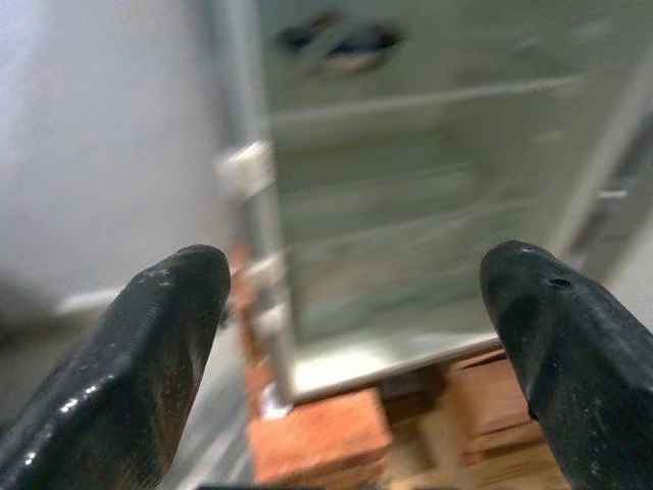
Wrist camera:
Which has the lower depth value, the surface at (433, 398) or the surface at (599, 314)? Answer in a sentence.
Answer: Of the two, the surface at (433, 398) and the surface at (599, 314), the one nearest the camera is the surface at (599, 314).
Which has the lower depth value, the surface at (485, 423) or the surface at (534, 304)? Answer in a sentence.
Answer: Of the two, the surface at (485, 423) and the surface at (534, 304), the one nearest the camera is the surface at (534, 304).
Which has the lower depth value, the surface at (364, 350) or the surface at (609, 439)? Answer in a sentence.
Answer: Of the two, the surface at (364, 350) and the surface at (609, 439), the one nearest the camera is the surface at (609, 439).
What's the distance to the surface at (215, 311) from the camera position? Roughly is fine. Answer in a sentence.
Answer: From the viewpoint of this photo, the surface at (215, 311) is 93 mm away.
